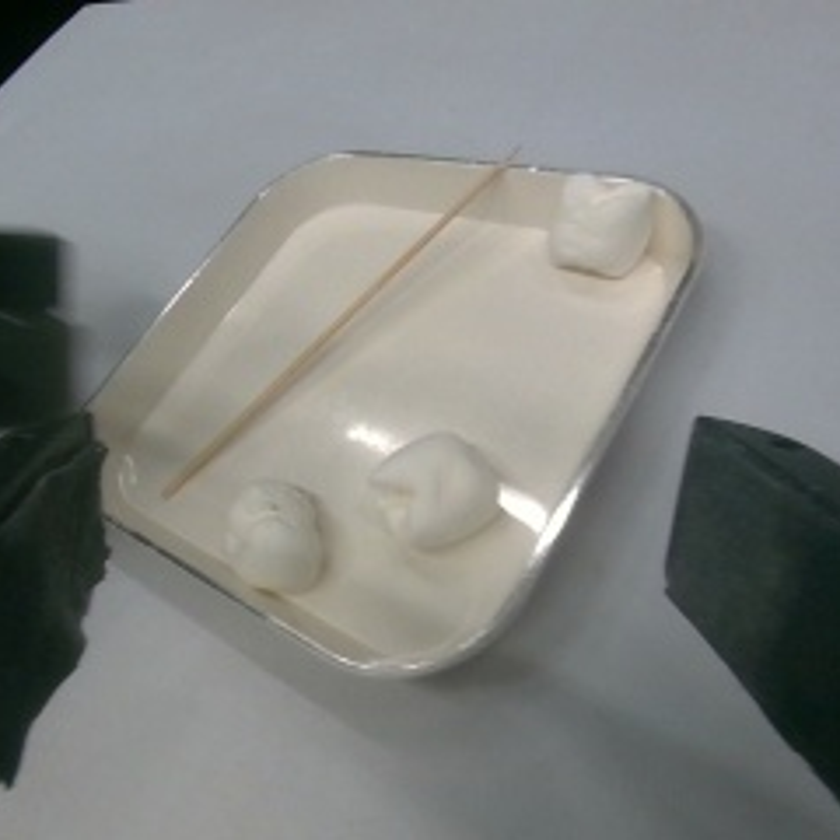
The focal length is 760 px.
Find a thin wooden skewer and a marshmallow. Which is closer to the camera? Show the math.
Thin wooden skewer: at (302, 358), depth ≈ 24.2 cm
Marshmallow: at (603, 225), depth ≈ 20.7 cm
Compare the depths: 20.7 < 24.2
Closer to the camera: marshmallow
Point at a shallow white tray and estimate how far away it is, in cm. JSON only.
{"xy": [498, 348], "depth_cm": 21.4}
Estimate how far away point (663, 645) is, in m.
0.155
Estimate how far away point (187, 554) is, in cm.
20.4
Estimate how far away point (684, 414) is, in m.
0.182
